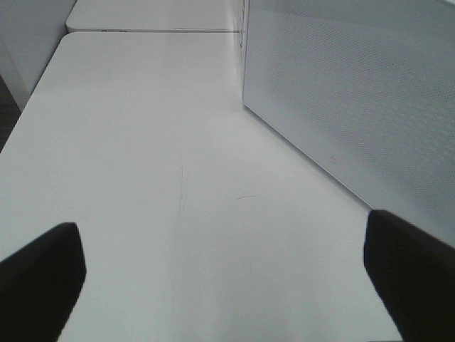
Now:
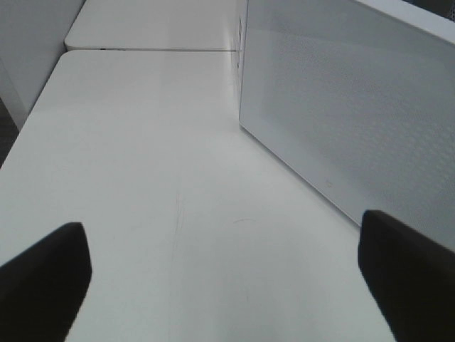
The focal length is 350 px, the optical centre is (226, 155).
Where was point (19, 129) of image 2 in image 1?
[21, 110]
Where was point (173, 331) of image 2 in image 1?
[176, 305]
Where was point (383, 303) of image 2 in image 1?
on the gripper
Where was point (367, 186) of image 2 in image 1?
[373, 161]
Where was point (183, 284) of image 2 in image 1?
[186, 260]
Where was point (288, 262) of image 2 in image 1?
[293, 239]
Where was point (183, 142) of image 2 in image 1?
[185, 121]
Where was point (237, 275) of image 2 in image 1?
[241, 251]
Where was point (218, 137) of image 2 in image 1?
[221, 117]
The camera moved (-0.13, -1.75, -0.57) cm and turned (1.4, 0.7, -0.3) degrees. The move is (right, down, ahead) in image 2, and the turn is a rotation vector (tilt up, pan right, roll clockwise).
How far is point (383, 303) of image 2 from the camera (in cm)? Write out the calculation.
Same point in image 1: it moves with the camera, so can't triangulate
Estimated depth ≈ 10.8 cm
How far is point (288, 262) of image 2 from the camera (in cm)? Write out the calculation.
Same point in image 1: (293, 239)
Lens distortion: small
With the camera's turn undone = (293, 239) rotated by (-1.4, -0.7, 0.3) degrees = (289, 248)
Parallax in y = 248 − 262 = -14 px
Pixels from centre = 248 − 155 = 93 px
Depth = (focal length × move down − pixels from centre × move ahead) ÷ parallax = (350 × (-1.75) − 93 × (-0.57)) ÷ (-14) = (-612.5 − (-53.01)) ÷ (-14) = -559.49 ÷ (-14) = 40.0 cm
